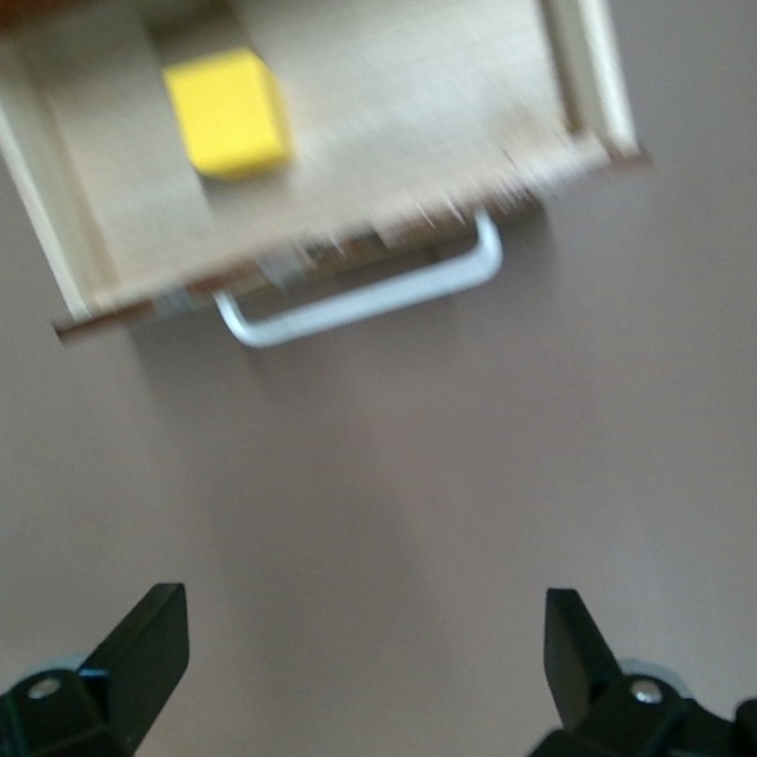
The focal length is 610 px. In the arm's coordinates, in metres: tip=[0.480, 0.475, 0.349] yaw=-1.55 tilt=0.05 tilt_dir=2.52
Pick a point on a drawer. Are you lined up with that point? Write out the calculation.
Drawer: at (425, 81)
Spot straight below the gripper: (408, 385)
Offset right in the image ~ 0.015 m
Offset up in the image ~ 0.205 m
Image right, in the arm's axes = (cos(yaw), sin(yaw)) = (cos(-1.55), sin(-1.55)) = (0.021, -1.000)
Image up, in the arm's axes = (-sin(yaw), cos(yaw)) = (1.000, 0.021)
Move = offset right * image right + offset up * image up = 0.015 * (0.021, -1.000) + 0.205 * (1.000, 0.021) = (0.205, -0.011) m
New position = tip + move = (0.480, 0.475) + (0.205, -0.011) = (0.685, 0.464) m
Length of the move = sqrt(0.205**2 + (-0.011)**2) = 0.205 m
Lined up (within 0.02 m)? 0.205 >= 0.02, so no
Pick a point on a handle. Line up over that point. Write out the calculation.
Handle: at (361, 298)
Spot straight below the gripper: (408, 385)
Offset right in the image ~ -0.024 m
Offset up in the image ~ 0.076 m
Image right, in the arm's axes = (cos(yaw), sin(yaw)) = (cos(-1.55), sin(-1.55)) = (0.021, -1.000)
Image up, in the arm's axes = (-sin(yaw), cos(yaw)) = (1.000, 0.021)
Move = offset right * image right + offset up * image up = -0.024 * (0.021, -1.000) + 0.076 * (1.000, 0.021) = (0.075, 0.026) m
New position = tip + move = (0.480, 0.475) + (0.075, 0.026) = (0.555, 0.501) m
Length of the move = sqrt(0.075**2 + 0.026**2) = 0.079 m
Lined up before moving (within 0.02 m)? 0.079 >= 0.02, so no
